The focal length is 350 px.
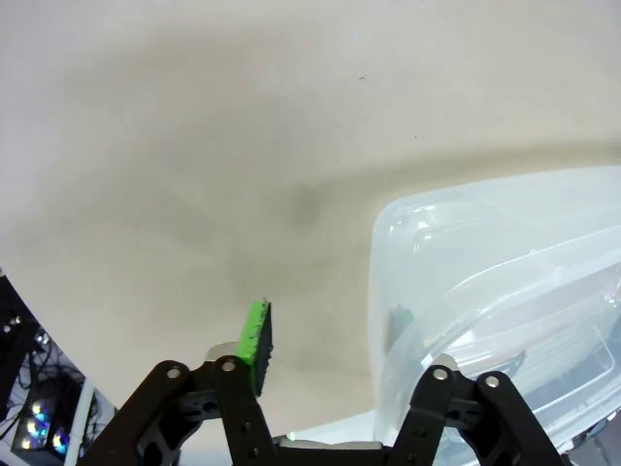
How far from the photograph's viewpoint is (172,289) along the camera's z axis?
18.8cm

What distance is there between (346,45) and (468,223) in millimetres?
121

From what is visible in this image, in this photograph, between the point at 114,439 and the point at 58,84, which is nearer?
the point at 114,439

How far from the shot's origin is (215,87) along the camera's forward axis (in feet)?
0.455

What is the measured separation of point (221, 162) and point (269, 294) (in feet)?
0.270

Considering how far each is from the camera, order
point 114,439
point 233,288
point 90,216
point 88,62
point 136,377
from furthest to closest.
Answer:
point 136,377 → point 233,288 → point 90,216 → point 88,62 → point 114,439

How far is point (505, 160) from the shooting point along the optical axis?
0.591 ft

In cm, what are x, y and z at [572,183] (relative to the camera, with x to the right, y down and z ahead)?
(18.3, -3.8, 19.6)

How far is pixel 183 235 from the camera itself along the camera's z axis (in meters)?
0.172

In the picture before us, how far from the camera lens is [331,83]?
146mm

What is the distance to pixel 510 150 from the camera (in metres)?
0.177

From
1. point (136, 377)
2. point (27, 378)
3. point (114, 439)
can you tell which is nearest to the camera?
point (114, 439)

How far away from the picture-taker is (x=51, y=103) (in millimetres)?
124

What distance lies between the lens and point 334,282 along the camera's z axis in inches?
8.02

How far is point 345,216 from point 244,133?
6.7cm

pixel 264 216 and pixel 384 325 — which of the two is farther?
pixel 384 325

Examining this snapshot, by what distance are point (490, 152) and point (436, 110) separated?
4.5cm

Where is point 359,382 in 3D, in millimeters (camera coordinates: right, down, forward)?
(39, 114, 261)

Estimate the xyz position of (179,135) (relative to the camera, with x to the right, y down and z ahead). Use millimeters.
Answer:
(-59, -46, 146)

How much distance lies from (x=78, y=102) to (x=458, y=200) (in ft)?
0.669

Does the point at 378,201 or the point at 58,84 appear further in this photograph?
the point at 378,201

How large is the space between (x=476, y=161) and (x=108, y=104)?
189 millimetres

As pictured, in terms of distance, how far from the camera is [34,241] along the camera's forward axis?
157 mm
